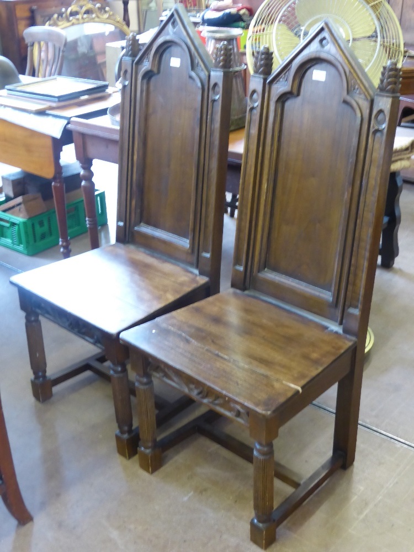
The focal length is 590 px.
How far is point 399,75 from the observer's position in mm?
1239

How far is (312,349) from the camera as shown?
1381mm

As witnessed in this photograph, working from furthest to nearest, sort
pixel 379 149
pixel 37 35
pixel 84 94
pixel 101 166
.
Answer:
1. pixel 101 166
2. pixel 37 35
3. pixel 84 94
4. pixel 379 149

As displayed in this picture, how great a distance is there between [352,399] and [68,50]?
4334 mm

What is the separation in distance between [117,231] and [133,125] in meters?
0.35

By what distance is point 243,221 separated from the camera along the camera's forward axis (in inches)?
63.3

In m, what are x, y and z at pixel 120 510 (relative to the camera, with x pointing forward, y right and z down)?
(1.52, -0.22, 0.61)

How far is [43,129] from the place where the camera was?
93.0 inches

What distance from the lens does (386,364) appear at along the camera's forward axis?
82.5 inches

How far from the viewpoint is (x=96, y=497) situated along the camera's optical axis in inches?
61.7

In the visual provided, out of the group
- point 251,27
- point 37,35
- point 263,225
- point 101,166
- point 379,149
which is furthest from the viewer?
point 101,166

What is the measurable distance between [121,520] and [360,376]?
2.32ft

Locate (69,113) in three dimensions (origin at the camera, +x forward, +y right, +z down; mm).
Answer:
(2391, -558, -660)

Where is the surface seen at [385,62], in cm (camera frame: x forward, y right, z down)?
(185, 56, -67)

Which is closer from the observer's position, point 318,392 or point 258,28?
point 318,392

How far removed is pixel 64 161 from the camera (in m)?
3.19

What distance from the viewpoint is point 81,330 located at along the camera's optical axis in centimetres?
162

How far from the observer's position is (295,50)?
55.2 inches

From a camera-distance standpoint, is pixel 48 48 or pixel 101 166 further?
pixel 101 166

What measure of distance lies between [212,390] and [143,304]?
0.41 meters

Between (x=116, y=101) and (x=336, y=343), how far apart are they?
1.66 metres

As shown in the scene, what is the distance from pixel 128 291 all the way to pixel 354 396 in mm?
672

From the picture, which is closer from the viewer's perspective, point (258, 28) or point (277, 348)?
point (277, 348)
